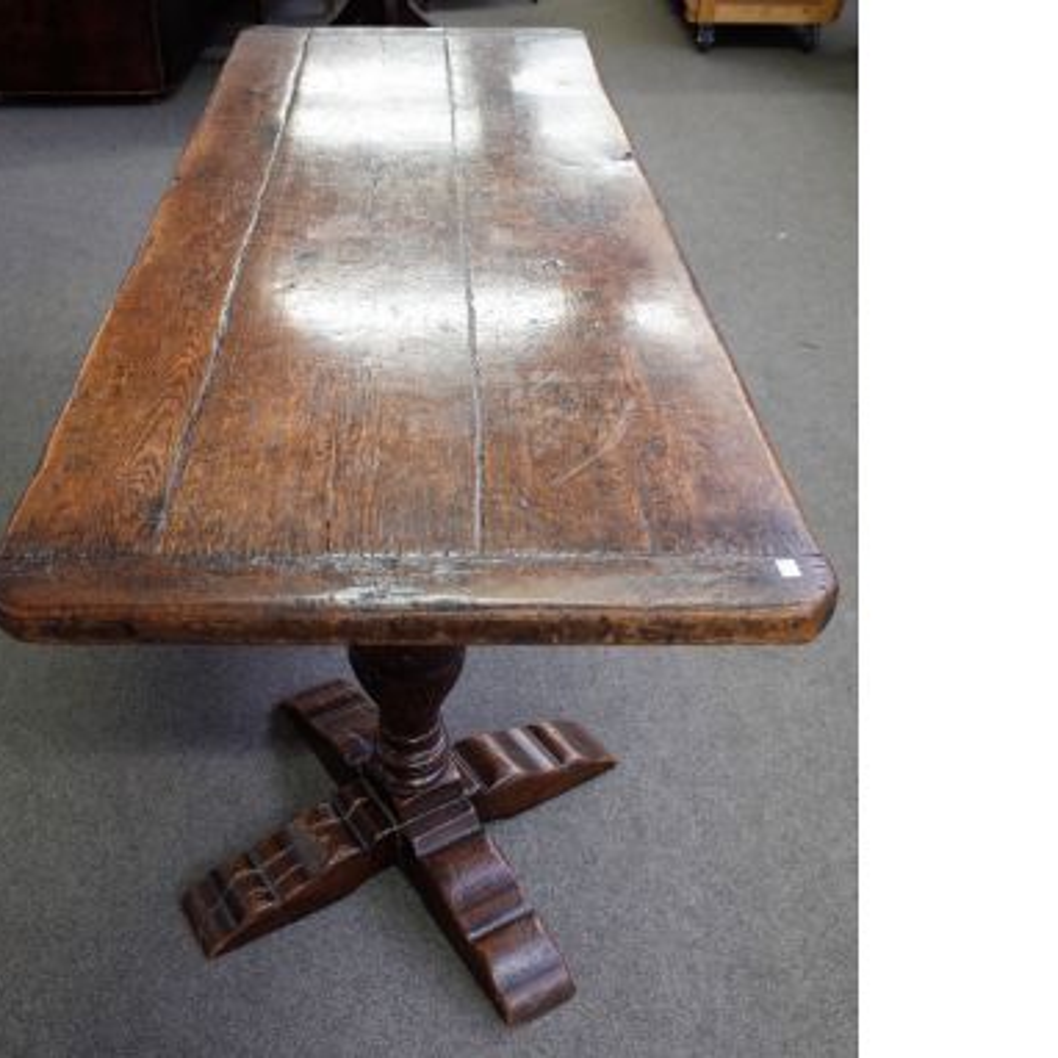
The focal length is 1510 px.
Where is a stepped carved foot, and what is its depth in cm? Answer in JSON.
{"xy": [414, 821], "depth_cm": 200.0}
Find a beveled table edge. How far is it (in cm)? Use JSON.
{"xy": [414, 596], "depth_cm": 132.3}
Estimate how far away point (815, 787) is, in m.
2.19
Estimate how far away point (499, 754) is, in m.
2.12
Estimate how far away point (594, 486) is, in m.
1.41
